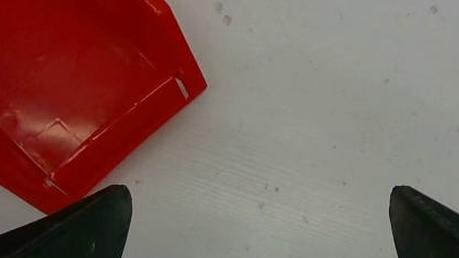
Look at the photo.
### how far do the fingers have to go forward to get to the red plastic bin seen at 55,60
5.9 in

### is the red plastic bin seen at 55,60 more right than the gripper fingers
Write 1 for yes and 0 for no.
0

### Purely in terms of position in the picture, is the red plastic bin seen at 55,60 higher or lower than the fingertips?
higher

